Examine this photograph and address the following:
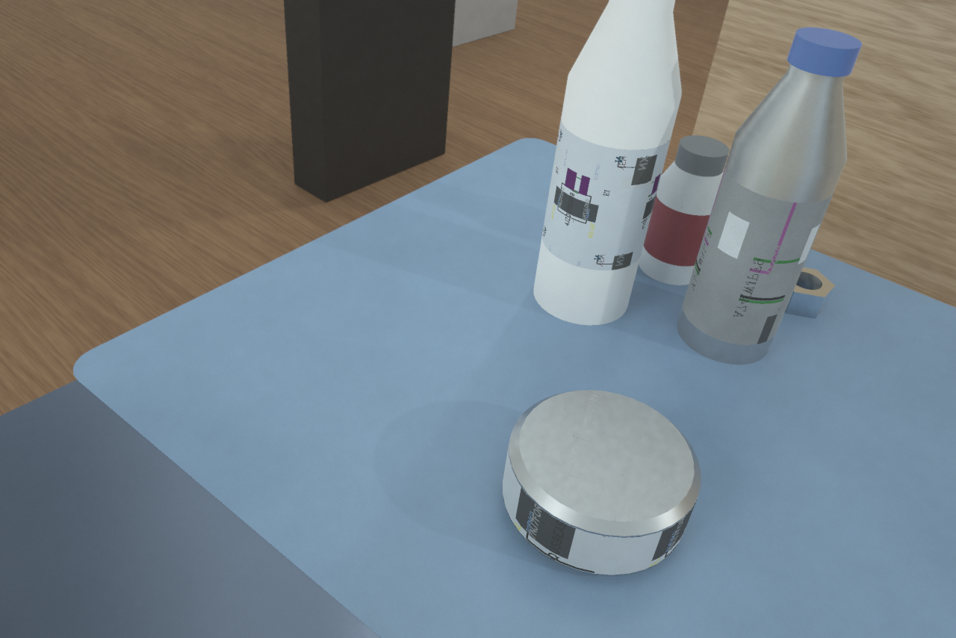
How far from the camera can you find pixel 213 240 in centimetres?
170.4

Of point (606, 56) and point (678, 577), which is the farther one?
point (606, 56)

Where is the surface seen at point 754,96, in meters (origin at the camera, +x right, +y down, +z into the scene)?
(0.292, -0.234, 0.829)

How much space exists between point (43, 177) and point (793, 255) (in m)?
1.89

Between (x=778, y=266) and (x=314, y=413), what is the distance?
25.3 centimetres

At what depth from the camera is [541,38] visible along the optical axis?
2.97m

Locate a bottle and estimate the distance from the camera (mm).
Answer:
(770, 203), 395 mm

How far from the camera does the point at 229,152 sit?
6.663 ft

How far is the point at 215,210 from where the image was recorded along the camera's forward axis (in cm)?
180.1

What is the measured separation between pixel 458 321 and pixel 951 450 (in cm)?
27.5

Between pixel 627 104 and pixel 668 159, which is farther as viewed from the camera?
pixel 668 159

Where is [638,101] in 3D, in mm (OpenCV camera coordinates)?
(79, -107, 389)

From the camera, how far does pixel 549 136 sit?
2.28 m

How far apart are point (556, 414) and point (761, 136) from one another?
0.17m

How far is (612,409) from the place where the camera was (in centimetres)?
36.7

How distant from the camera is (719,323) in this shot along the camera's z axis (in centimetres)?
44.4

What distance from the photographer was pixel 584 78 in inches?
15.66

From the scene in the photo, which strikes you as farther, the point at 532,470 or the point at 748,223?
the point at 748,223
